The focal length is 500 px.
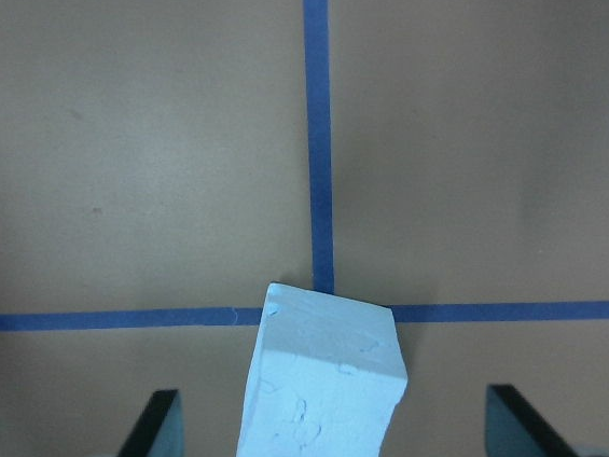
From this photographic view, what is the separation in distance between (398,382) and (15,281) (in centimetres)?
19.3

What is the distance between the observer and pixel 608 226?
0.235 metres

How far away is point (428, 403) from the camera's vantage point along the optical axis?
0.885 feet

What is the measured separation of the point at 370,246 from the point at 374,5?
0.106 meters

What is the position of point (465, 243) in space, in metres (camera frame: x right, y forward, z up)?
(0.076, 0.239, -0.007)

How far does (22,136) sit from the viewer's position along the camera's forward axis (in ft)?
0.741

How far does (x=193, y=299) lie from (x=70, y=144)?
0.307ft

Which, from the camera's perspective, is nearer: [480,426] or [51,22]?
[51,22]

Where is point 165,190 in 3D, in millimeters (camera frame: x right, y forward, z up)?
(-65, 233, 18)

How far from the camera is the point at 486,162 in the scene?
0.226 m

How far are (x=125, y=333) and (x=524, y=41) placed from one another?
233 mm

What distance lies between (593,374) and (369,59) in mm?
197

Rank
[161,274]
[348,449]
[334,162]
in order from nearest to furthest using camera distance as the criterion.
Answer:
1. [348,449]
2. [334,162]
3. [161,274]

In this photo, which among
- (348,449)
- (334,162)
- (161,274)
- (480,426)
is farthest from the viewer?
(480,426)

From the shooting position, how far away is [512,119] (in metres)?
0.219

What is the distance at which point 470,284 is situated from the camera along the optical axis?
246mm

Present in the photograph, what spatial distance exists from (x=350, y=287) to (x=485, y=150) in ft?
0.292

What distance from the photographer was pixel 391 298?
0.249 meters

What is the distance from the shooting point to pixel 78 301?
0.254 meters

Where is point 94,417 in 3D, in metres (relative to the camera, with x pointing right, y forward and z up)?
(-0.117, 0.278, -0.105)

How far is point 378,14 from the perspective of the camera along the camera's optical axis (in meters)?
0.205

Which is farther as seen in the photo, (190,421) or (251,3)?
(190,421)

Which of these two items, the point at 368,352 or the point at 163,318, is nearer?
the point at 368,352
